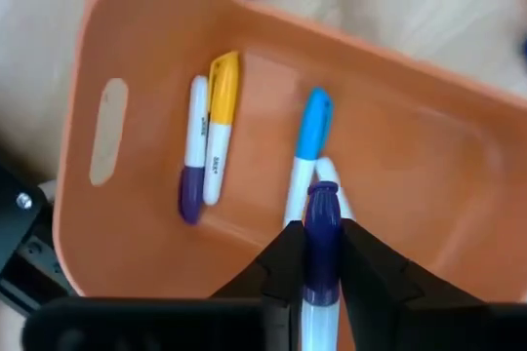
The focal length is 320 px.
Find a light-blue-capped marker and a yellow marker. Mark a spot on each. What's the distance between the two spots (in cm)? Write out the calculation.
Light-blue-capped marker: at (306, 146), depth ≈ 17.9 cm
Yellow marker: at (221, 124), depth ≈ 18.7 cm
Offset in the image plane ≈ 5.2 cm
Depth offset = 18.7 − 17.9 = 0.8 cm
Total distance = √(offset in the image plane² + depth offset²) = √(5.2² + 0.8²) = 5.3 cm
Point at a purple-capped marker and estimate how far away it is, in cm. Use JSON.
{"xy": [193, 146], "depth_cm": 19.2}
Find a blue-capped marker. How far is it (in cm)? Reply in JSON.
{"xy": [321, 243], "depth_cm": 9.4}
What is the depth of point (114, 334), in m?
0.04
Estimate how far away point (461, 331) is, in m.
0.04
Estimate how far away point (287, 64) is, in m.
0.18
